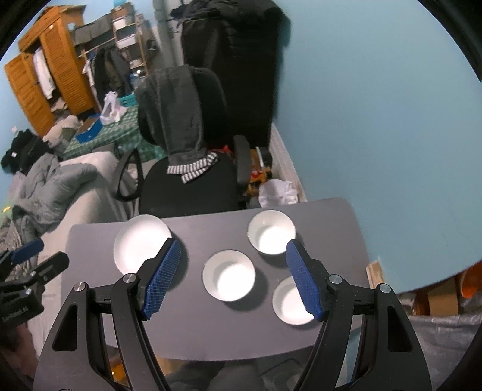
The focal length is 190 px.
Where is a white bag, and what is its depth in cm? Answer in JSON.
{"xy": [113, 110], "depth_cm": 132.3}
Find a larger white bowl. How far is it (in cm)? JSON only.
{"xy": [144, 234], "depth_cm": 42.8}
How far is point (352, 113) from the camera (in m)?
0.37
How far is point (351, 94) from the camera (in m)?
0.35
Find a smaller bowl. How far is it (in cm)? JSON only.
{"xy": [270, 230], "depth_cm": 43.1}
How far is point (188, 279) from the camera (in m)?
0.38
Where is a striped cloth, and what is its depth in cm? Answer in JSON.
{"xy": [191, 171], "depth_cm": 81.4}
